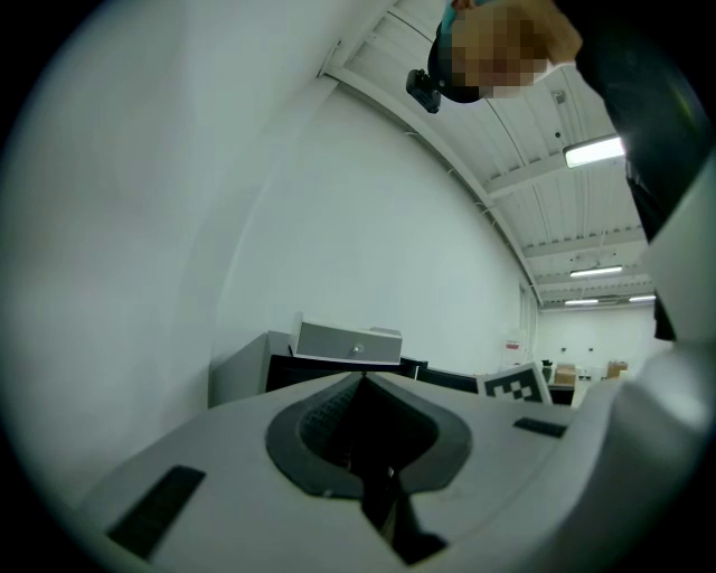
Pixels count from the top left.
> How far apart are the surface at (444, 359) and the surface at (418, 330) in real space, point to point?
approx. 14.9 inches
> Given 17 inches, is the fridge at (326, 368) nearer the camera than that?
yes
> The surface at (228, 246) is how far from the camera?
approx. 18.8 inches
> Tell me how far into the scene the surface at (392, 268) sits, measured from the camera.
approx. 34.6 inches
